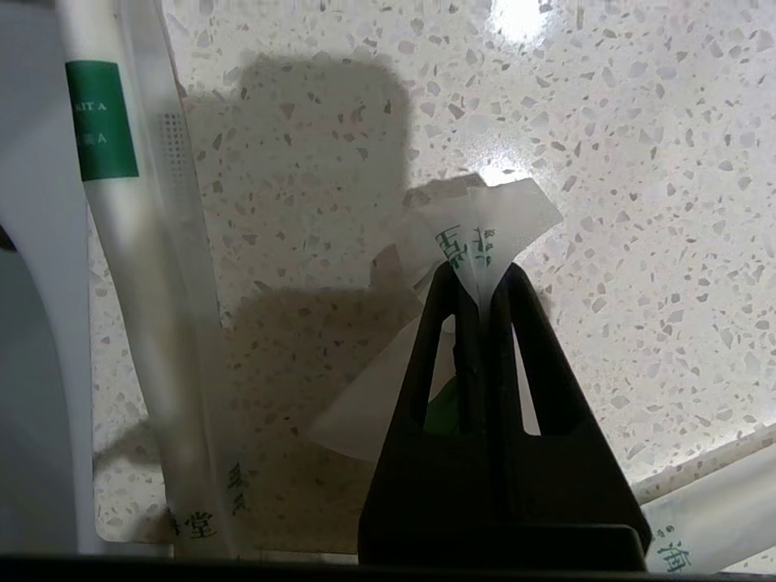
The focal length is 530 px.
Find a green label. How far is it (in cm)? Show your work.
Position in the image: (95, 83)
Edge pixels: (92, 60), (110, 177)
Size in the image = sqrt((110 - 92)**2 + (177 - 60)**2) = 118 px
Actual size ~ 2.8 cm
Distance = focal length * actual size / size in the image = 530 * 2.8 / 118 = 12.6 cm
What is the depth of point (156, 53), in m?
0.143
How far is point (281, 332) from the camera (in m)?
0.170
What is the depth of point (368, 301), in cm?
16.9
